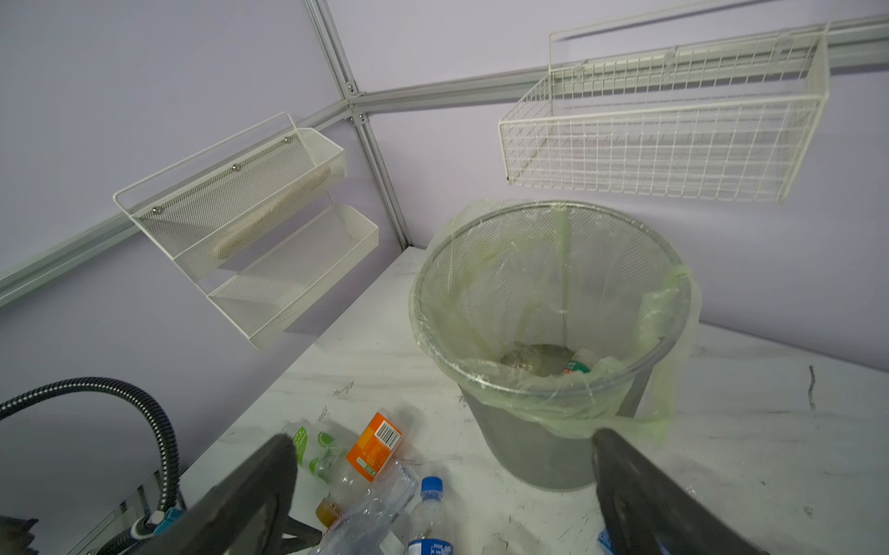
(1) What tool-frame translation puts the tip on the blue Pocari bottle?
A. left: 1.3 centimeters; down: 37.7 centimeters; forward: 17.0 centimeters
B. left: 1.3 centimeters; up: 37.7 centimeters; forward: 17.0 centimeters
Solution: A
